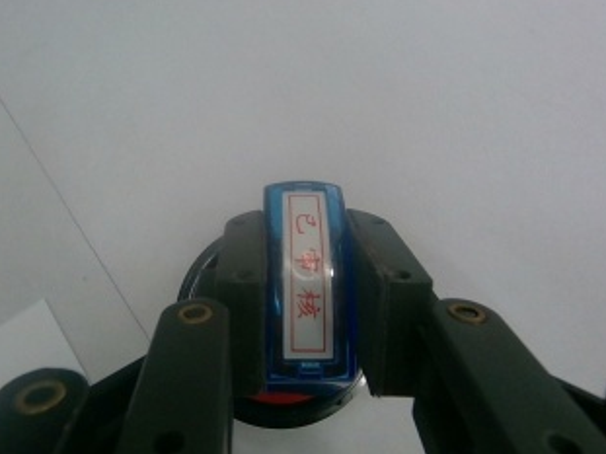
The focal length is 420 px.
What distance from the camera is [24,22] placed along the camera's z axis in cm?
19.0

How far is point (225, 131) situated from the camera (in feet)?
0.590

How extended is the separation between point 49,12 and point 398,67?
0.171 metres

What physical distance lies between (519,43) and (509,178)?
0.079 meters

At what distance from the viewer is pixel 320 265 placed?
0.284ft

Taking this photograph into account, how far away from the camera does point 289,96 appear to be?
190mm

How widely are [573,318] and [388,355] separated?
0.397 ft

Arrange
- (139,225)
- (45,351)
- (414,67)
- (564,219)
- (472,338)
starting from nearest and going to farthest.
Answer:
(472,338) < (45,351) < (139,225) < (564,219) < (414,67)

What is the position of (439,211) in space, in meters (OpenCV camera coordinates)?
(0.055, -0.006, 0.176)

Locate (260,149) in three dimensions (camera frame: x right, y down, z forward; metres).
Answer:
(-0.018, -0.033, 0.179)

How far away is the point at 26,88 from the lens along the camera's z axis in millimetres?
177

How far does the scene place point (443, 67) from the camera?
206 millimetres

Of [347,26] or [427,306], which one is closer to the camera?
[427,306]

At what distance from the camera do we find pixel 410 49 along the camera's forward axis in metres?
0.208

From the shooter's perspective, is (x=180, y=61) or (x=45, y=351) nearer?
(x=45, y=351)

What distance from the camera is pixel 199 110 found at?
18.3 cm

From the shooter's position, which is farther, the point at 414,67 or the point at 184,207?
the point at 414,67

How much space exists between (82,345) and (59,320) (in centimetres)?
1.3

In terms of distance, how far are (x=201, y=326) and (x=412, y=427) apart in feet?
0.347

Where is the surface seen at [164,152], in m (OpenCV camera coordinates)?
(-0.058, -0.031, 0.173)

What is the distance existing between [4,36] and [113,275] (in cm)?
13.4

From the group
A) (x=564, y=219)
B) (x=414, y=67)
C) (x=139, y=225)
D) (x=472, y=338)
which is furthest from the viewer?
(x=414, y=67)

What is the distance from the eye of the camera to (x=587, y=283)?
0.561 ft
